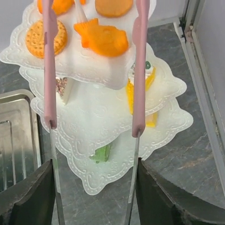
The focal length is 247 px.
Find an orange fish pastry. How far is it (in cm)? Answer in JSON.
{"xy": [103, 37], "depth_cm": 25.5}
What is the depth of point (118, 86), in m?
0.241
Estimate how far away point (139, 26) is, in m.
0.169
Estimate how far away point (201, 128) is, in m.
0.479
